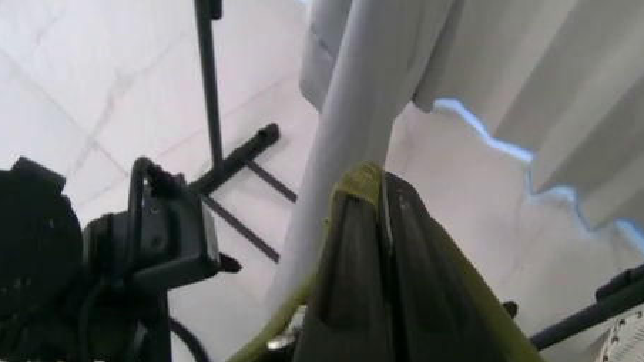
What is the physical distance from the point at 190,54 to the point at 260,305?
0.768m

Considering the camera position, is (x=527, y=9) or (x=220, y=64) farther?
(x=220, y=64)

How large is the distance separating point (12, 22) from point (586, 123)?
1.528 m

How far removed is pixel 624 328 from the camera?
1.922 feet

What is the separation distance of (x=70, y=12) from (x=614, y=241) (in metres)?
1.647

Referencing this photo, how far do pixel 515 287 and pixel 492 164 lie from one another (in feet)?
1.185

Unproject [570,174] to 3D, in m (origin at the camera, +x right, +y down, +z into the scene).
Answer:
(0.628, -0.016, 1.150)

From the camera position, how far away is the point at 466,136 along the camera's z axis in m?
1.322

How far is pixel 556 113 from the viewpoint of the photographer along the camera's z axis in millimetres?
1150

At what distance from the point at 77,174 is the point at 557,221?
1.195 m

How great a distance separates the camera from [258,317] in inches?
37.80

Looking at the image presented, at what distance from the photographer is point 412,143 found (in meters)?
1.276

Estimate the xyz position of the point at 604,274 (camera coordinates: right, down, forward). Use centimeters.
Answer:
(70.7, 23.3, 112.3)

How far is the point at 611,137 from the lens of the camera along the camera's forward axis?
3.401ft

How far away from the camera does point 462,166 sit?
1.256 m

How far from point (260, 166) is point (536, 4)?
0.741 m

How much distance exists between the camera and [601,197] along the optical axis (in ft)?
3.733

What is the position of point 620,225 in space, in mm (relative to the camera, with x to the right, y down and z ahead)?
(778, 117, 1173)

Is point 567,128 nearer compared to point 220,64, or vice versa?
point 567,128

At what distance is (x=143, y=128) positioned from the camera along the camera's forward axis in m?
1.181

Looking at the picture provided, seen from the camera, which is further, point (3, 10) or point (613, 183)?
point (3, 10)
